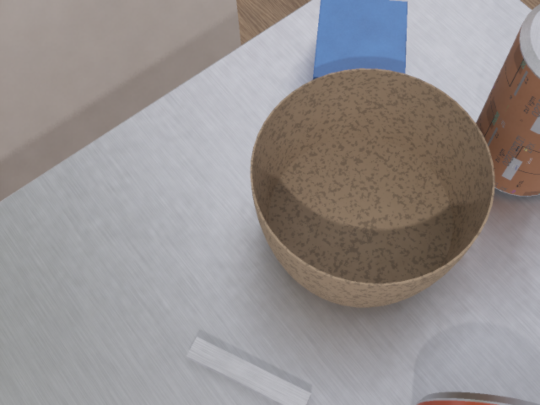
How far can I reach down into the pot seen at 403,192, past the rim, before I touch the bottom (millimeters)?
66

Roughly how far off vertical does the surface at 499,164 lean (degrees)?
0

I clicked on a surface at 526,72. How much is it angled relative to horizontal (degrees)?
89

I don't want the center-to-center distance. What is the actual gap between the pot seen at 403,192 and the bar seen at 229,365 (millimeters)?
53

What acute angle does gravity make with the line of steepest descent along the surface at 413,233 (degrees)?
90

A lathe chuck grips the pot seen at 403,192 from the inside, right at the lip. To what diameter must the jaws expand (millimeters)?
132

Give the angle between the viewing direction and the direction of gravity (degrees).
25

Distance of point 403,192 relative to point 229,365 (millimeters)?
157

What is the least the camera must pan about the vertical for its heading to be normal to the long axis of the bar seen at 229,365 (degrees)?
26

